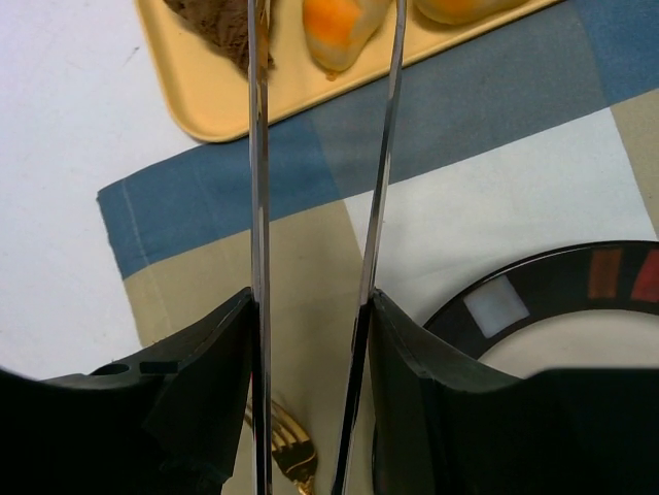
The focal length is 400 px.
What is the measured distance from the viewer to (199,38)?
0.806ft

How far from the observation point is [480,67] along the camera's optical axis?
0.210 metres

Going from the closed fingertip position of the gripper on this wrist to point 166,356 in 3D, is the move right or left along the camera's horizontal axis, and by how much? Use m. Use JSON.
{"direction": "left", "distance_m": 0.028}

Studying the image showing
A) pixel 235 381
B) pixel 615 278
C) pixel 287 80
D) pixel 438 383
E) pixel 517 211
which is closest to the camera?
pixel 438 383

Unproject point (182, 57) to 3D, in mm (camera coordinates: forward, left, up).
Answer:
(248, 91, 122)

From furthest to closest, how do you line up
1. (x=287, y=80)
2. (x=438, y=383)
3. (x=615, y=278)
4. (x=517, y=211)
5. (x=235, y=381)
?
(x=287, y=80)
(x=517, y=211)
(x=615, y=278)
(x=235, y=381)
(x=438, y=383)

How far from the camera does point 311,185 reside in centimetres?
23.0

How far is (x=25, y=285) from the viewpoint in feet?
0.920

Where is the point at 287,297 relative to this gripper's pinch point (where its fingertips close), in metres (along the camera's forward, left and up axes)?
(0.086, 0.018, -0.009)

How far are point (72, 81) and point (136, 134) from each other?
0.063 metres

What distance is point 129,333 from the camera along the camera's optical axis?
26.1 centimetres

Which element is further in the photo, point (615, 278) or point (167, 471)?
point (615, 278)

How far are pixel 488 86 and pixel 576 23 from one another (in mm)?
50

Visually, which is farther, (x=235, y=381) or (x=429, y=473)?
(x=235, y=381)

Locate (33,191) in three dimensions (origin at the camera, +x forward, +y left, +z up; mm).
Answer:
(278, 207, 43)

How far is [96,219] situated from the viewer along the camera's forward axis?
26.6cm

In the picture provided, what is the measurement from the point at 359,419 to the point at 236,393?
0.134m

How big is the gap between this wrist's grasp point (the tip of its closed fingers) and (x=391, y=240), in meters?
0.086

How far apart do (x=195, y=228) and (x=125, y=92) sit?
10.5 centimetres

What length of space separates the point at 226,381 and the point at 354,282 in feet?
0.436

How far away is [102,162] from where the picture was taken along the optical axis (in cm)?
26.5

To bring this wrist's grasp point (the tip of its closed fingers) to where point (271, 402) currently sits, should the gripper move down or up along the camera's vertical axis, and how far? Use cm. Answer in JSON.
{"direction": "down", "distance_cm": 7.1}

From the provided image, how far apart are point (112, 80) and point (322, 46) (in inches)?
5.84

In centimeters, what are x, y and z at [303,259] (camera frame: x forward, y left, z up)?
(23.3, 1.5, -0.3)

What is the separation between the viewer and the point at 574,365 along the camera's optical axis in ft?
0.647

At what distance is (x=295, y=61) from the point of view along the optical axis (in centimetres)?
23.2

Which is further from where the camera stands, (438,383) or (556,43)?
(556,43)
